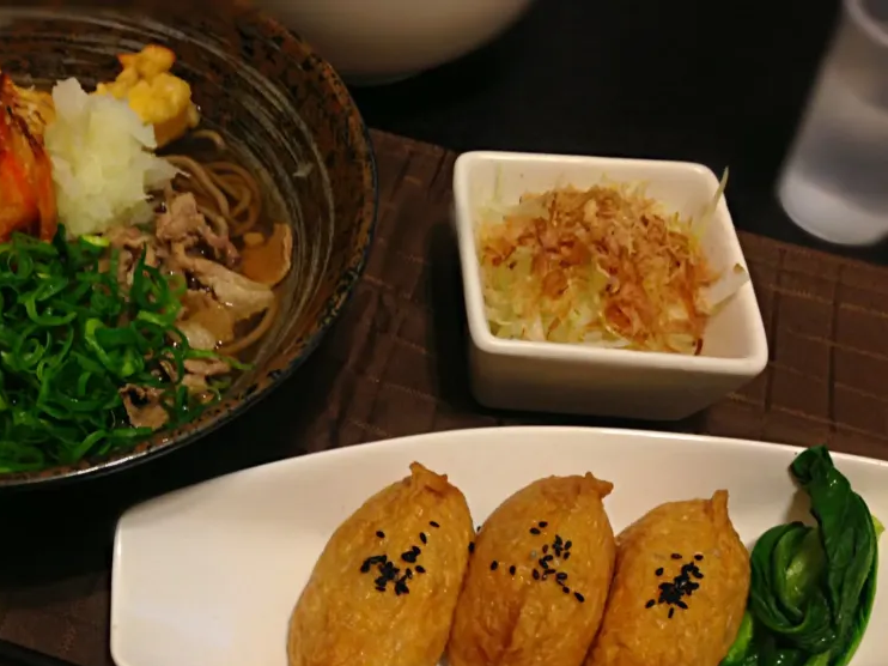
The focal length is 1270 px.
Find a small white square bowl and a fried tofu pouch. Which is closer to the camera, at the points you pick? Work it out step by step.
Small white square bowl: pixel (588, 363), depth ~ 37.0 cm
Fried tofu pouch: pixel (381, 600), depth ~ 33.3 cm
Compare the depths: 33.3 < 37.0
Answer: fried tofu pouch
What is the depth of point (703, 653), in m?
0.332
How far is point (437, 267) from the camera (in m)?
0.431
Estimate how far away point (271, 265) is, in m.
0.409
